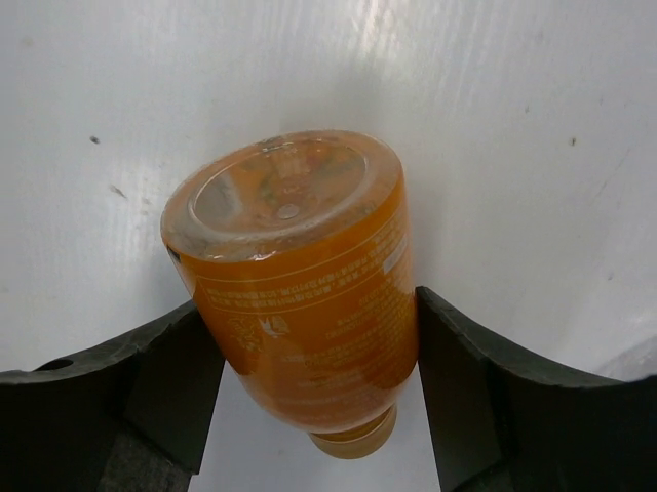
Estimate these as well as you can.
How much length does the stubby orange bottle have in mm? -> Approx. 89mm
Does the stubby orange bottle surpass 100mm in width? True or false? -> False
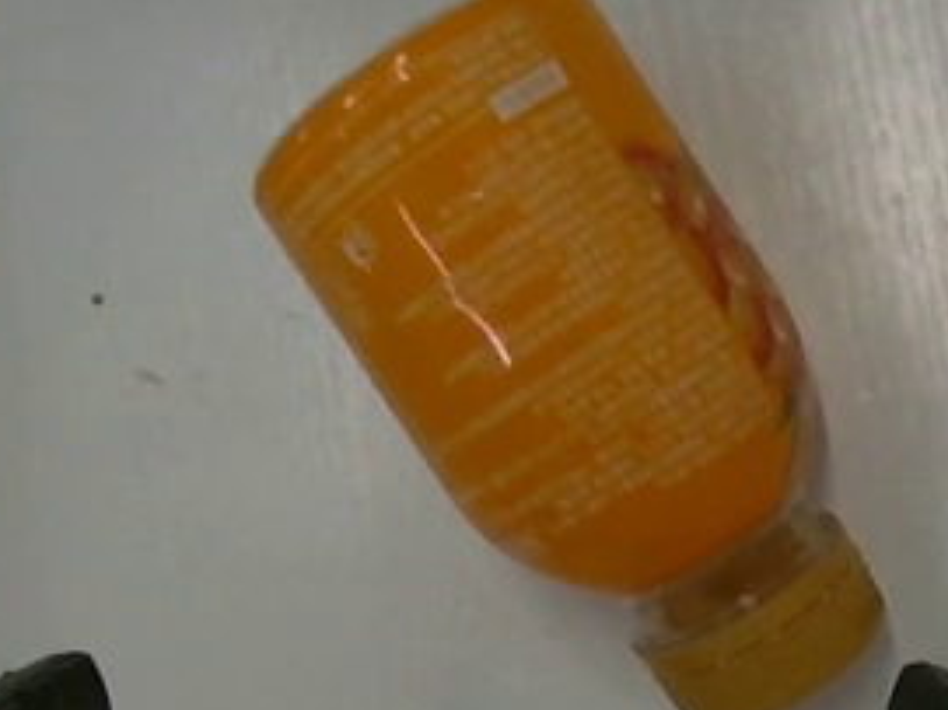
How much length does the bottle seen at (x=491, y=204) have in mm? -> Approx. 116mm
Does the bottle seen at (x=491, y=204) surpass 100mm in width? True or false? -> False
